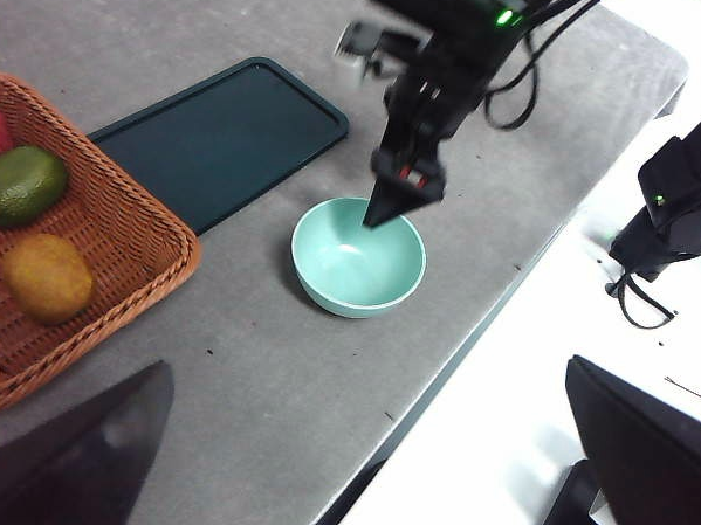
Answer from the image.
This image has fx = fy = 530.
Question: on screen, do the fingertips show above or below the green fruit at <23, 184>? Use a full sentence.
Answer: The fingertips appear below the green fruit at <23, 184> in the image.

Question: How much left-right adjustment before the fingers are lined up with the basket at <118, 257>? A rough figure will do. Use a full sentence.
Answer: Laterally, the basket at <118, 257> lies away from the gripper tips by 22 centimetres left.

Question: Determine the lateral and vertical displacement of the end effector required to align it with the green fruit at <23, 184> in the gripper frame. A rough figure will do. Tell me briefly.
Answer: The gripper should go 28 centimetres left and 3 centimetres down.

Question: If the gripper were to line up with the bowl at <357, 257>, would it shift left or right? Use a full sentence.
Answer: With the gripper as reference, the bowl at <357, 257> sits to the left.

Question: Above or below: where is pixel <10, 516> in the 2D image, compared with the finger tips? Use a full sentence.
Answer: In the 2D image, pixel <10, 516> is below the finger tips.

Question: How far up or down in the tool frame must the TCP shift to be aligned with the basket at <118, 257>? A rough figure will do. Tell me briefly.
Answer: Go 10 centimetres down.

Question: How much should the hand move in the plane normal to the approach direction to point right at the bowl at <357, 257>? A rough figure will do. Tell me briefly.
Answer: Shift 1 centimetre left and 12 centimetres down.

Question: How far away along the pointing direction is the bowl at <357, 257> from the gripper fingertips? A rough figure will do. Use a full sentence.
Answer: In the gripper's forward direction, the gap from the tips to the bowl at <357, 257> measures 37 centimetres.

